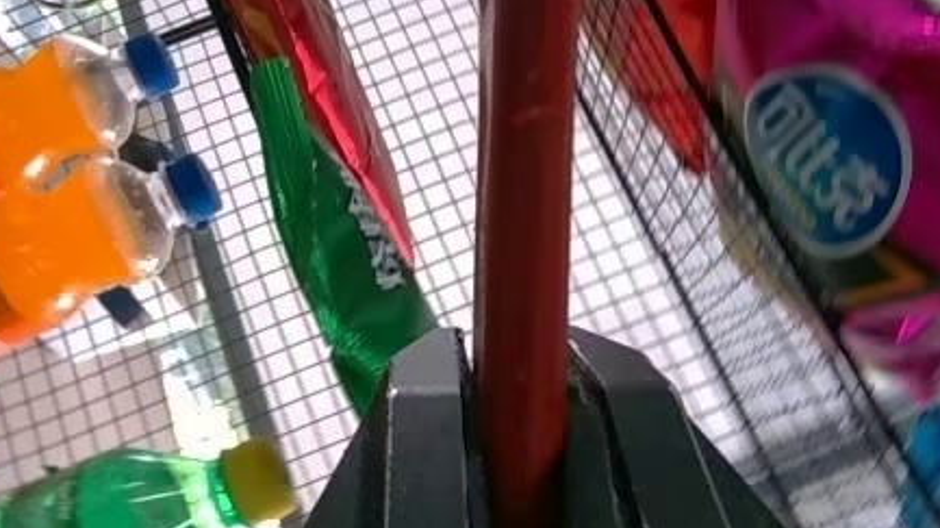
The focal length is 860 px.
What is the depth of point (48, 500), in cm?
28.8
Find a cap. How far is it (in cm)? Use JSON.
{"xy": [146, 53], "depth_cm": 41.6}
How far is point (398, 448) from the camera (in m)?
0.072
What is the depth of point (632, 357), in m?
0.084
